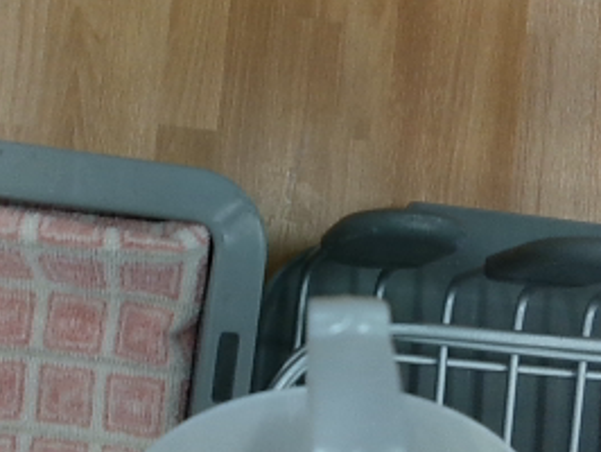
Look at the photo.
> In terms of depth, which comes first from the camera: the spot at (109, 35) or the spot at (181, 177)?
the spot at (181, 177)
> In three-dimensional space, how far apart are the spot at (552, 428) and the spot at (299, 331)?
5.1 inches
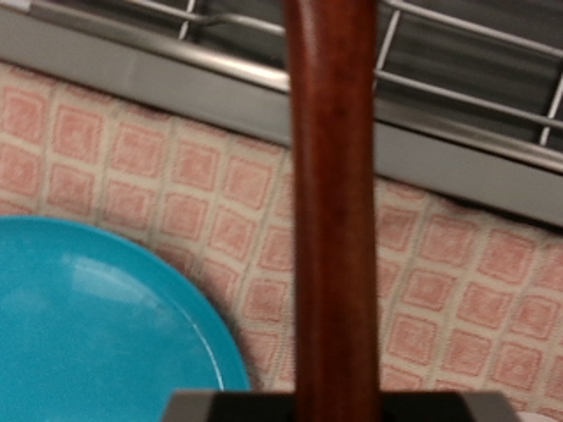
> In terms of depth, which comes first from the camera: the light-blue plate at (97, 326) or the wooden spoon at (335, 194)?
the wooden spoon
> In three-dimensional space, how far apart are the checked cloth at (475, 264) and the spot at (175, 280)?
4.6 inches
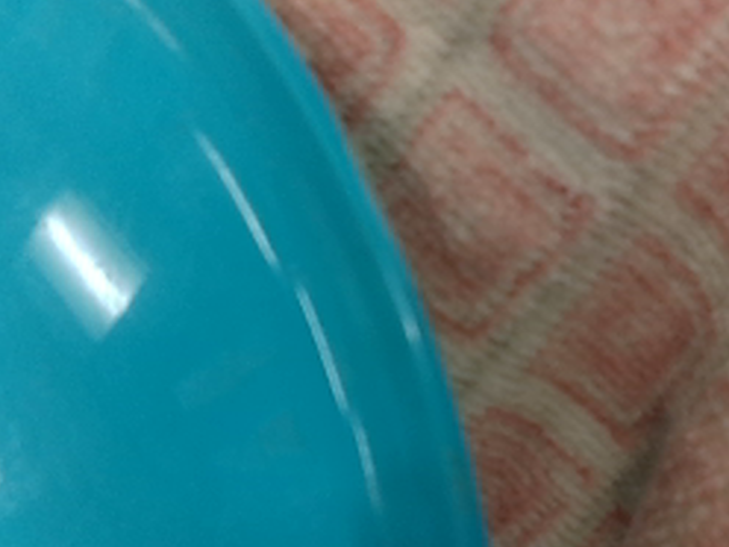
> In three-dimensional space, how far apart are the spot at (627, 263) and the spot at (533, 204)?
0.4 inches
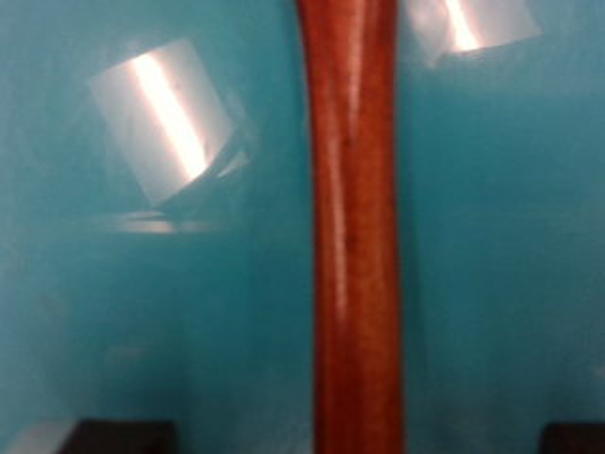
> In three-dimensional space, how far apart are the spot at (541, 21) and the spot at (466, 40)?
0.5 inches
